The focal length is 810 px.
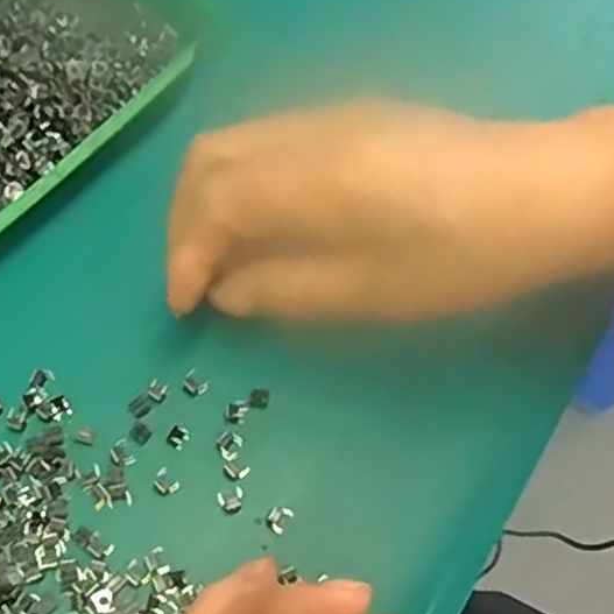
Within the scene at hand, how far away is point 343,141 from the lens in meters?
0.245

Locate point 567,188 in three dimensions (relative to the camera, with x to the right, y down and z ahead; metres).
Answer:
(0.071, -0.032, 0.257)

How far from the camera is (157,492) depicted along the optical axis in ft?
0.901

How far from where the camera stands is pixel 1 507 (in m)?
0.262

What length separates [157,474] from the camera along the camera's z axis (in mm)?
276

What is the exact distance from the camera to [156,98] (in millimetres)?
328

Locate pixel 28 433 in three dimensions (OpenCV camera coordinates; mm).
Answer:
(-100, 45, 278)

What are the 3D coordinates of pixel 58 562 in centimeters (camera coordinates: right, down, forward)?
(-8.4, 8.6, 25.7)

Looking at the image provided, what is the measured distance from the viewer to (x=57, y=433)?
0.280 meters

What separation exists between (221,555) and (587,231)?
149mm

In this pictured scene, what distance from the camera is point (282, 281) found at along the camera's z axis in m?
0.265

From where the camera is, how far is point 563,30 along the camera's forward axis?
40.7 centimetres

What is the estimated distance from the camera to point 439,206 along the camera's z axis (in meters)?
0.246
